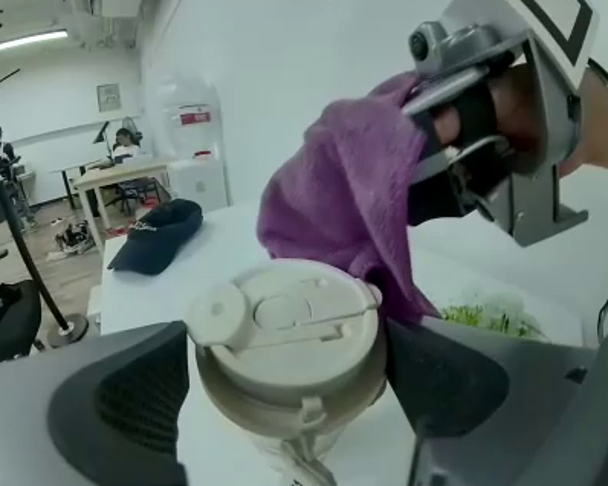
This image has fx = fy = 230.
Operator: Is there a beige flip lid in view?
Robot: Yes
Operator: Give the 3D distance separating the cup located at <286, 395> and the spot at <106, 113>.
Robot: Approximately 562.2 centimetres
